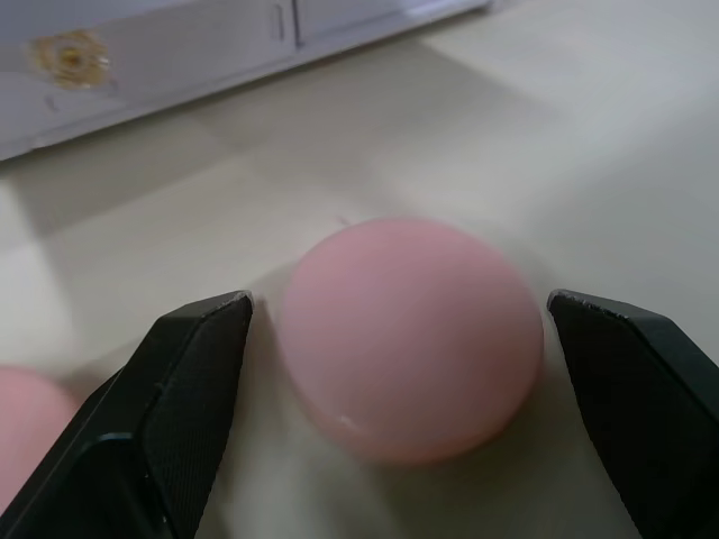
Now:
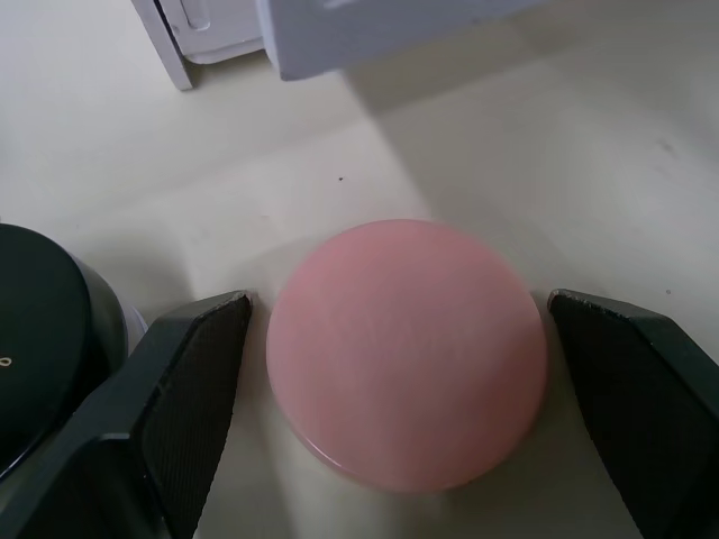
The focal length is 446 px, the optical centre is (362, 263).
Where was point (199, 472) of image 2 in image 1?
on the gripper
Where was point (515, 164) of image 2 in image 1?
[167, 252]
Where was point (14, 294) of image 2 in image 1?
out of view
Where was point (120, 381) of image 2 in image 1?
on the gripper
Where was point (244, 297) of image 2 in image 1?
on the gripper
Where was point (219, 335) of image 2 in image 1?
on the gripper
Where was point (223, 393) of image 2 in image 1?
on the gripper
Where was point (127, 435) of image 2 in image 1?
on the gripper
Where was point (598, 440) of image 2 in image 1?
on the gripper
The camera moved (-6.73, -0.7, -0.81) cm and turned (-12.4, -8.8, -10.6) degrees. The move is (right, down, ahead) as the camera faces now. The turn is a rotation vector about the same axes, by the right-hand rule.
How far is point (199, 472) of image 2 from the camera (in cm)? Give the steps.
Same point in image 1: it moves with the camera, so can't triangulate
Estimated depth ≈ 7.1 cm
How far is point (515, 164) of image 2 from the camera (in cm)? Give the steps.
Same point in image 1: (167, 252)
Lens distortion: small
With the camera's turn undone = (167, 252) rotated by (12.4, 8.8, 10.6) degrees = (252, 127)
Shift in x = 252 - 515 = -263 px
Pixels from centre = 252 - 362 = -110 px
Depth = (focal length × move right - pixels from centre × move ahead) / shift = (446 × (-6.73) - (-110) × (-0.81)) / (-263) = (-3001.58 - 89.1) / (-263) = -3090.68 / (-263) = 11.8 cm
